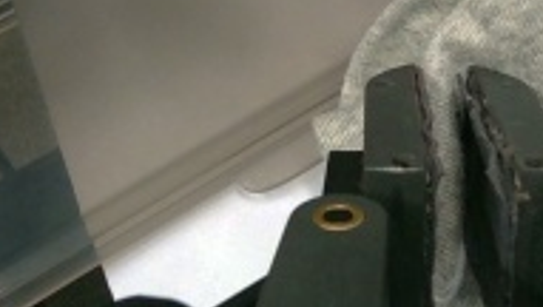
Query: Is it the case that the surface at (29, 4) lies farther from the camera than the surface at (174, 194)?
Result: Yes
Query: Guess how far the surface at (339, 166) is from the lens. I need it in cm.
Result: 8.6 centimetres
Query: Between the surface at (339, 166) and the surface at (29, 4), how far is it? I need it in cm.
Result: 15.4 centimetres
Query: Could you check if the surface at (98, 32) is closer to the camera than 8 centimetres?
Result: No
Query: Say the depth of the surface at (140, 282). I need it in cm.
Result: 14.7 centimetres
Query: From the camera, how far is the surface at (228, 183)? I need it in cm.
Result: 15.0 centimetres
